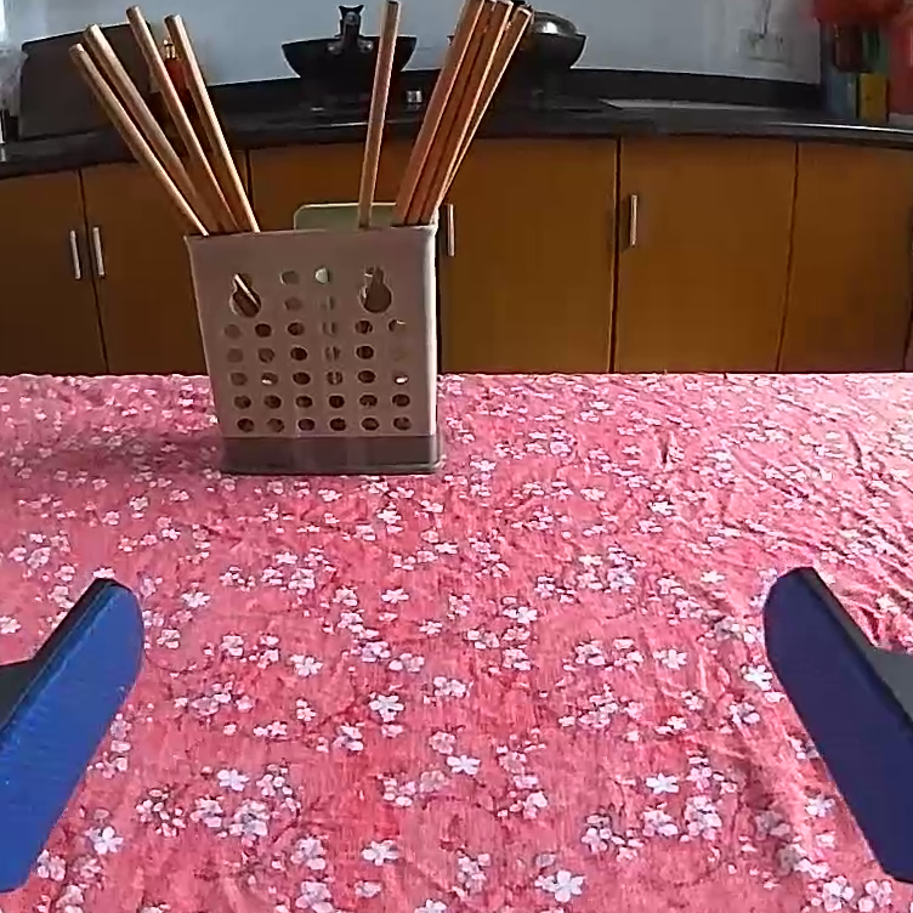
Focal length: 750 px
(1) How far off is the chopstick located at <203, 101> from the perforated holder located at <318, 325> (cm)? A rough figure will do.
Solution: about 13 cm
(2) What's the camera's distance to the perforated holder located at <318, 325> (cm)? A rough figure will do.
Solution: about 39 cm
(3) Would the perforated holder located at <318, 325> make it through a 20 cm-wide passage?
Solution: yes
